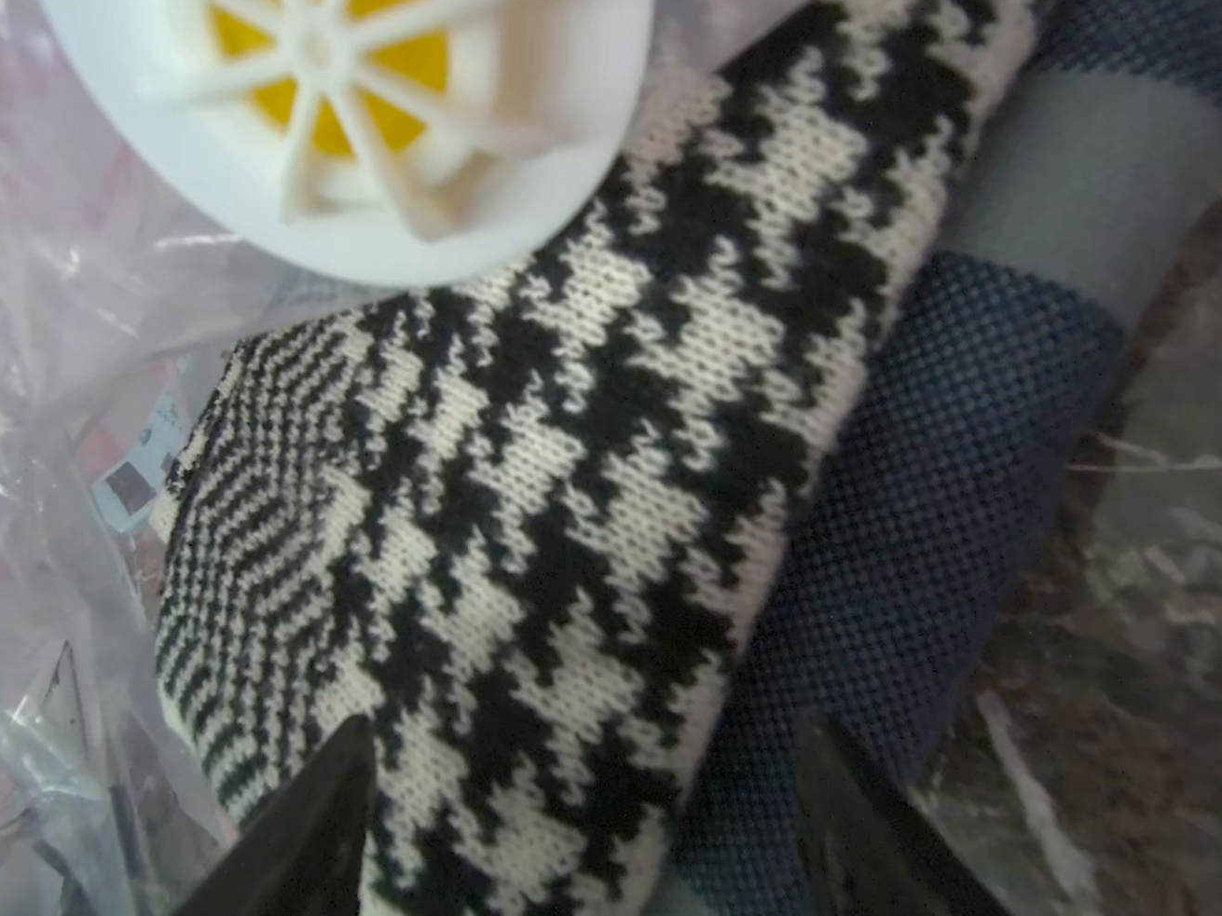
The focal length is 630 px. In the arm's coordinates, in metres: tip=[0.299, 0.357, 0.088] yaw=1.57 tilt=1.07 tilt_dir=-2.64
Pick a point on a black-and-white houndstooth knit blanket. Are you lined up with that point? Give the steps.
Black-and-white houndstooth knit blanket: pixel (498, 476)
Spot straight below the gripper: (596, 751)
Gap right in the image ≈ -0.008 m
Gap up in the image ≈ 0.039 m
Image right, in the arm's axes = (cos(yaw), sin(yaw)) = (cos(1.57), sin(1.57)) = (0.001, 1.000)
Image up, in the arm's axes = (-sin(yaw), cos(yaw)) = (-1.000, 0.001)
Move = gap right × image right + gap up × image up = -0.008 × (0.001, 1.000) + 0.039 × (-1.000, 0.001) = (-0.039, -0.008) m
New position = tip + move = (0.299, 0.357) + (-0.039, -0.008) = (0.260, 0.349) m
Distance to move = √((-0.039)² + (-0.008)²) = 0.040 m
Lined up (within 0.02 m)? 0.040 ≥ 0.02, so no
